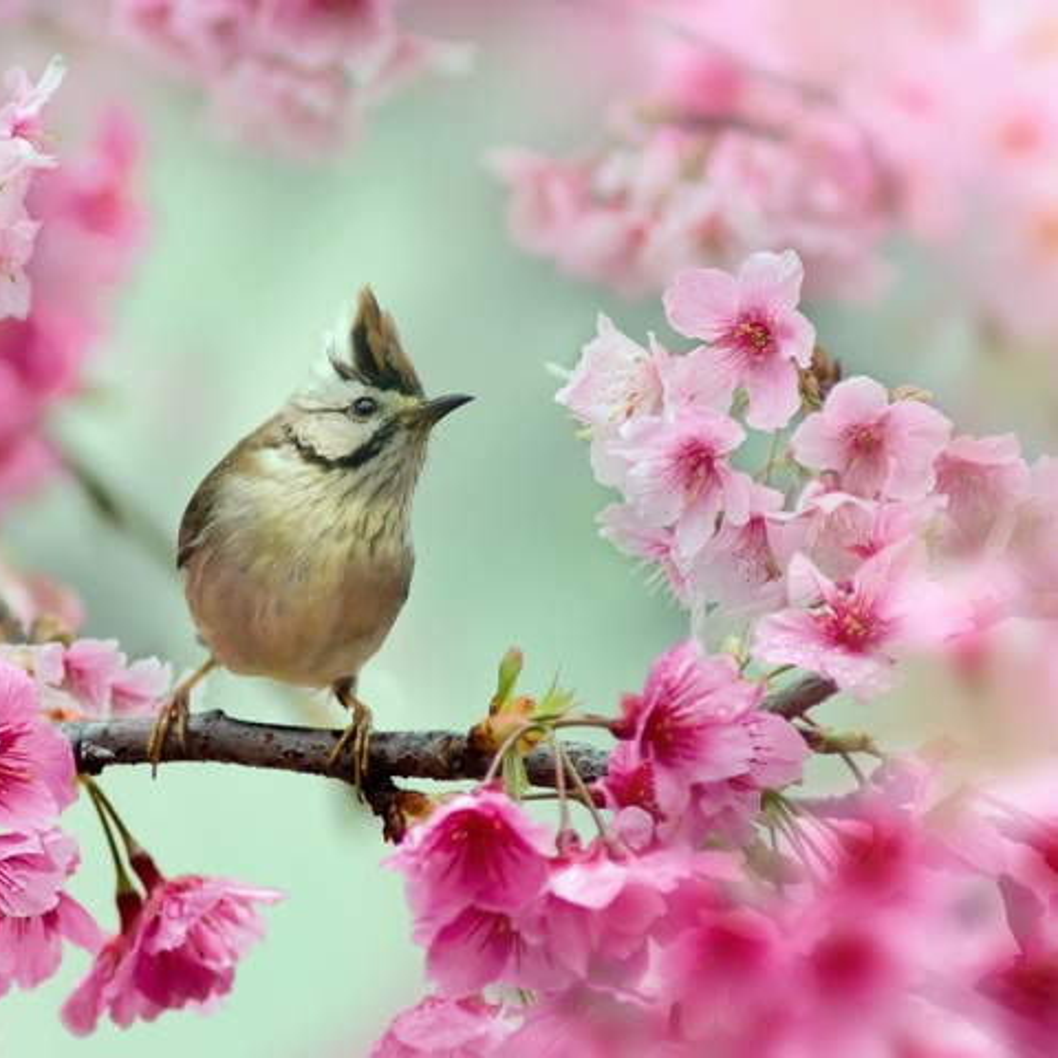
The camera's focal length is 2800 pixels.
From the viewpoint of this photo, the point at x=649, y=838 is 438 millimeters away.
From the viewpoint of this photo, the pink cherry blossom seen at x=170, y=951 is 507 millimeters away.
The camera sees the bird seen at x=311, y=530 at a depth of 569 millimeters.
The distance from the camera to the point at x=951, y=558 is 459 millimeters.
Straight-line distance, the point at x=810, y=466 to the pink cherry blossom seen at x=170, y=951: 147 millimeters.
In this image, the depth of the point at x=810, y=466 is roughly 455 millimeters.
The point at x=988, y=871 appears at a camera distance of 438 millimeters.
